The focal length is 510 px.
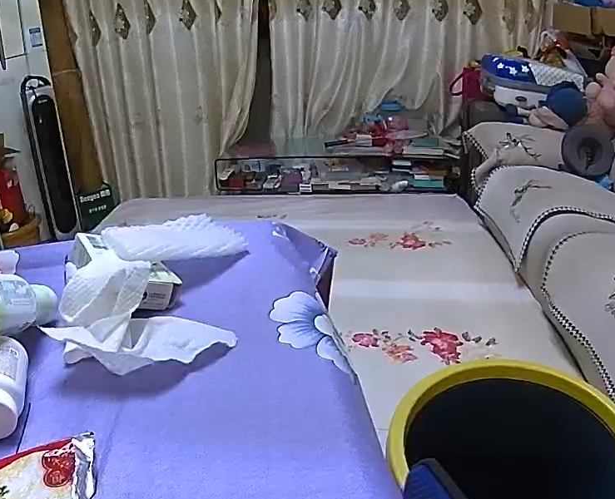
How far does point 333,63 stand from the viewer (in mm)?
2842

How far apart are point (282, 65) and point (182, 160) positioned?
2.731 ft

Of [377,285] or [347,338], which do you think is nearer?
[347,338]

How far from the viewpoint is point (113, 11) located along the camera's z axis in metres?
2.649

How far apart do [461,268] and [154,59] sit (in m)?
2.077

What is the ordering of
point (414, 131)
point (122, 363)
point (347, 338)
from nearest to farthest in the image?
point (122, 363) → point (347, 338) → point (414, 131)

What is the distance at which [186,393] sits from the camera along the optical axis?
0.365 metres

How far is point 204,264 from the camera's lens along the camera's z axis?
0.549 m

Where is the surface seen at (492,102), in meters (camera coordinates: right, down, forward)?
(0.924, -0.726, 2.329)

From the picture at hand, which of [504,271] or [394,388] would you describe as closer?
[394,388]

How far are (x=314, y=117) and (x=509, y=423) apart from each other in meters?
2.692

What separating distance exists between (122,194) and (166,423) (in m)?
2.936

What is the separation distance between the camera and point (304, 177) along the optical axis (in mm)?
2700

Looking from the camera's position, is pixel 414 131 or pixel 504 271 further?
pixel 414 131

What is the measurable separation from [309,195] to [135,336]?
7.347 feet

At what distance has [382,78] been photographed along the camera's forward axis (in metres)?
2.838

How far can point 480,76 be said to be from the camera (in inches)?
95.78

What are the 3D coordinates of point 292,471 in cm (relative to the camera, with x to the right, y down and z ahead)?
(-0.5, 13.6, 29.5)

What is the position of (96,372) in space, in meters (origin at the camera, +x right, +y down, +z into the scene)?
(-0.173, 0.100, 0.387)

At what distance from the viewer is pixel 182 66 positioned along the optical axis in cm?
279.6

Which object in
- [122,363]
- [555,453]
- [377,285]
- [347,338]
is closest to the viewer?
[122,363]

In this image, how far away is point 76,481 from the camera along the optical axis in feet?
0.863

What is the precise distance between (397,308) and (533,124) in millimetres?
1222
